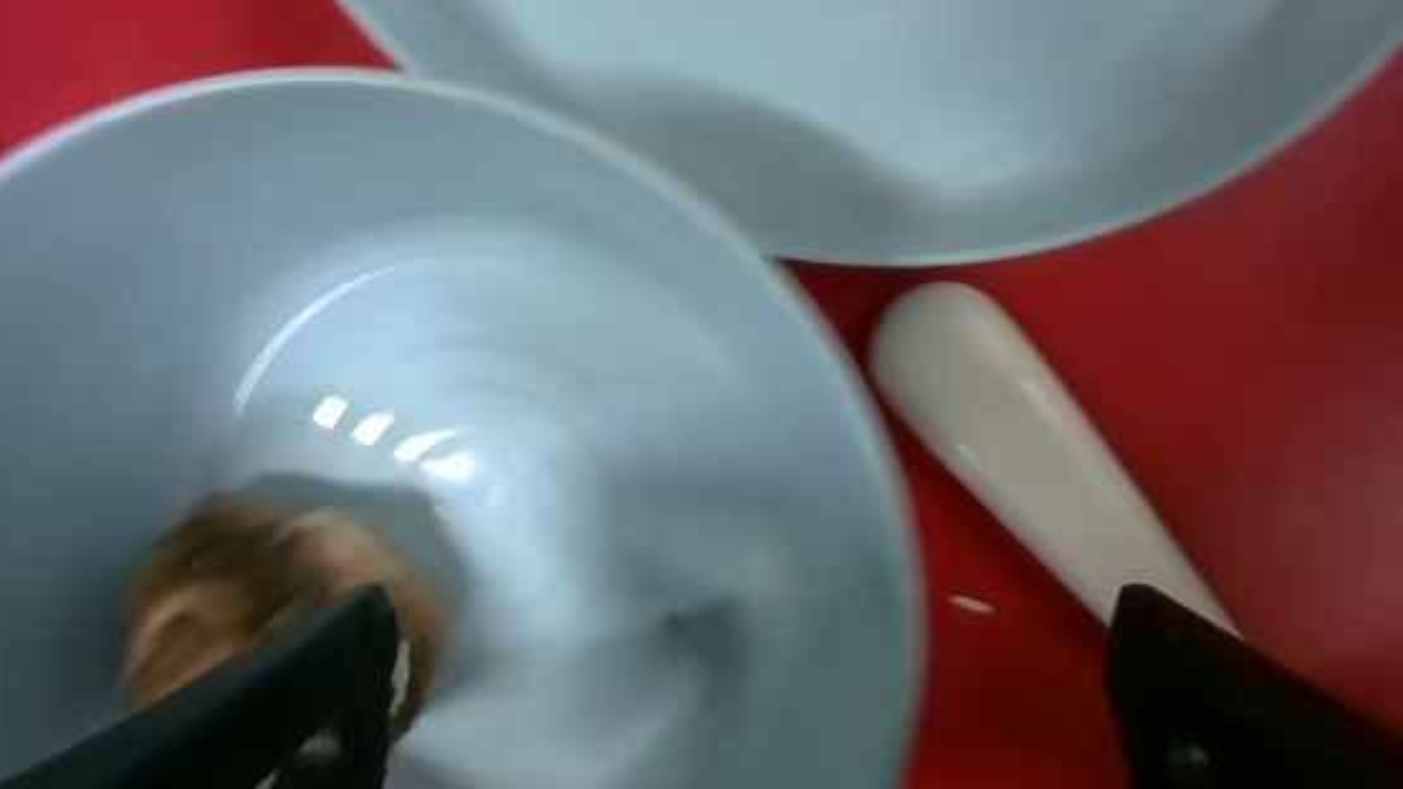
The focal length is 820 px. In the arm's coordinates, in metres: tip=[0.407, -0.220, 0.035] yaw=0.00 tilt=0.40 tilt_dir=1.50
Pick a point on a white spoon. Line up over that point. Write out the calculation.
White spoon: pixel (1037, 474)
Spot straight below the gripper: (747, 556)
Offset right in the image ≈ 0.046 m
Offset up in the image ≈ 0.010 m
Image right, in the arm's axes = (cos(yaw), sin(yaw)) = (cos(0.00), sin(0.00)) = (1.000, 0.000)
Image up, in the arm's axes = (-sin(yaw), cos(yaw)) = (0.000, 1.000)
Move = offset right × image right + offset up × image up = 0.046 × (1.000, 0.000) + 0.010 × (0.000, 1.000) = (0.046, 0.010) m
Goal = tip + move = (0.407, -0.220) + (0.046, 0.010) = (0.453, -0.210) m
Distance to move = √(0.046² + 0.010²) = 0.047 m
Lined up before moving (within 0.02 m)? 0.047 ≥ 0.02, so no
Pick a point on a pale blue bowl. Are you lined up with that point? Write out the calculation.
Pale blue bowl: pixel (582, 385)
Spot straight below the gripper: (747, 556)
Offset right in the image ≈ -0.024 m
Offset up in the image ≈ 0.024 m
Image right, in the arm's axes = (cos(yaw), sin(yaw)) = (cos(0.00), sin(0.00)) = (1.000, 0.000)
Image up, in the arm's axes = (-sin(yaw), cos(yaw)) = (0.000, 1.000)
Move = offset right × image right + offset up × image up = -0.024 × (1.000, 0.000) + 0.024 × (0.000, 1.000) = (-0.024, 0.024) m
Goal = tip + move = (0.407, -0.220) + (-0.024, 0.024) = (0.383, -0.196) m
Distance to move = √((-0.024)² + 0.024²) = 0.034 m
Lined up (within 0.02 m)? 0.034 ≥ 0.02, so no
